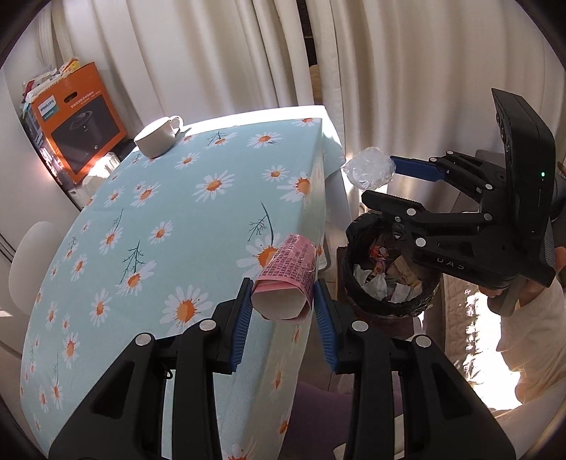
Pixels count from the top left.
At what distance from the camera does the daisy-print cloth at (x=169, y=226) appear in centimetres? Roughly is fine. About 27 centimetres.
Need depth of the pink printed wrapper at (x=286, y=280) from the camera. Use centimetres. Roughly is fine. About 11 centimetres from the camera.
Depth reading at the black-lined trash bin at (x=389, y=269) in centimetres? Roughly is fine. About 57 centimetres.
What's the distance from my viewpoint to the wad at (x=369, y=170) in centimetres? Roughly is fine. 18 centimetres from the camera.
